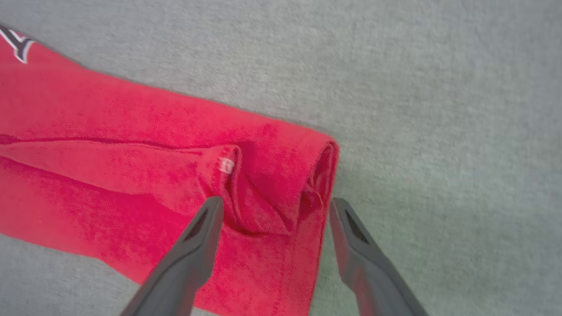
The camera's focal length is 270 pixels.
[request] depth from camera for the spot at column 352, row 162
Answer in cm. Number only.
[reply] 15.5
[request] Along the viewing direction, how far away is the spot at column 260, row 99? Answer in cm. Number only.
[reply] 16.6
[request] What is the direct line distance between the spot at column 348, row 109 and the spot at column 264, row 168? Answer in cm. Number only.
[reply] 6.4
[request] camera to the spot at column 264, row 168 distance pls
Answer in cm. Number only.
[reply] 13.2
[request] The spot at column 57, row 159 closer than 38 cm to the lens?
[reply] Yes.
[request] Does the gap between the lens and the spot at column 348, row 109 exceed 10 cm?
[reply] Yes.
